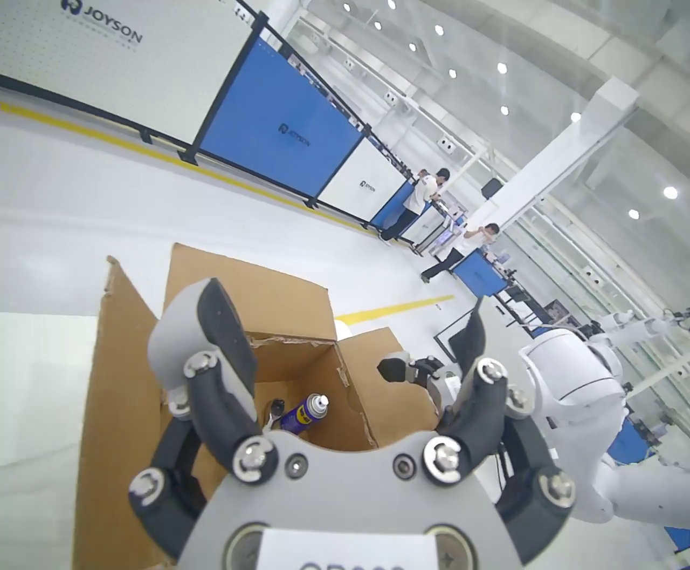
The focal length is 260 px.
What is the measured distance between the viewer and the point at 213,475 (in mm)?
361

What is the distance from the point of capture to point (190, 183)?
1.879m

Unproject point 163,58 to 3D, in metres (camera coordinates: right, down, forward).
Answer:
(-1.190, -1.435, 1.495)

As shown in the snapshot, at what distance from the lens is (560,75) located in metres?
5.532

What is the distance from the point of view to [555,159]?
17.327 ft

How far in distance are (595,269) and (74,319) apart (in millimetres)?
9483

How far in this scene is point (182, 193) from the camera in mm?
1741

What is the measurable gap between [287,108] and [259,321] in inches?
94.88

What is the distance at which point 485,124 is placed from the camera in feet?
21.804

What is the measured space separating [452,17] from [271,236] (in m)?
8.004

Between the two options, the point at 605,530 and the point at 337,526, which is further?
the point at 605,530

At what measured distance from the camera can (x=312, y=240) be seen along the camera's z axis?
268.5 cm

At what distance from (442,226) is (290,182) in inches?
155.02

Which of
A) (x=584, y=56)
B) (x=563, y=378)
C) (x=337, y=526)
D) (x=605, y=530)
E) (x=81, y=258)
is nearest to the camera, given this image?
(x=337, y=526)

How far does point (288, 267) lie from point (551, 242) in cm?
798.6

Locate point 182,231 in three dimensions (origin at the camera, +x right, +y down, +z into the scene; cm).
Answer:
(-101.8, -32.5, 151.5)

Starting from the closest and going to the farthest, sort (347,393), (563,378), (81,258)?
1. (563,378)
2. (347,393)
3. (81,258)

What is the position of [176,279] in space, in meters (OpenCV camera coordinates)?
(-0.233, -0.008, 0.334)

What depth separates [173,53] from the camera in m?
1.501

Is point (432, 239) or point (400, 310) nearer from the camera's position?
point (400, 310)

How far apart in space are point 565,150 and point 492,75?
2.784 meters

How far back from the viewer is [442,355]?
3020 mm

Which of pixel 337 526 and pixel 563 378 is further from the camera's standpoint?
pixel 563 378
